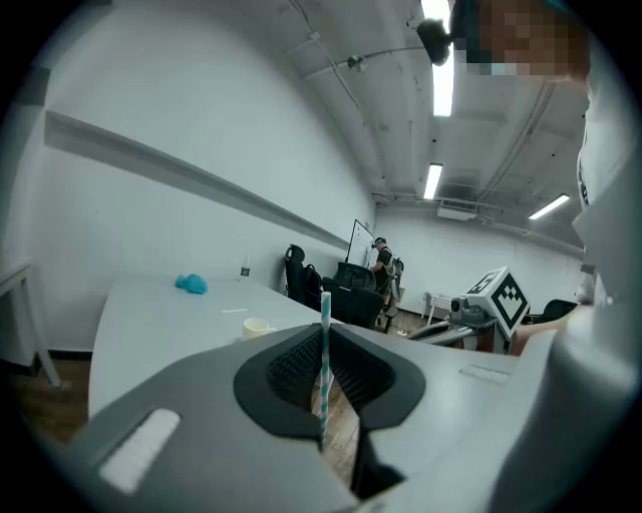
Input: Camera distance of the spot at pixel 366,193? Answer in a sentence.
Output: That's 367.5 cm.
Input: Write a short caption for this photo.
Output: Gripper holding a striped straw above a white table
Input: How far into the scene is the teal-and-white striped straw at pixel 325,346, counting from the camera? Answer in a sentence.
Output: I'd say 10.3 cm.
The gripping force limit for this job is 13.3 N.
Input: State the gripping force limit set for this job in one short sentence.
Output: The gripping force limit is 13.3 N.
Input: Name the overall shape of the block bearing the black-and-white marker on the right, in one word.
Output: Cube
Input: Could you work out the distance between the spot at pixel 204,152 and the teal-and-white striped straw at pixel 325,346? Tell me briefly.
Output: About 129.4 cm.
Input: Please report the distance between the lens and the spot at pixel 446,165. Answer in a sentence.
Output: I'd estimate 230.5 cm.
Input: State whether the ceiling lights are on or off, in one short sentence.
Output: The ceiling lights are on.
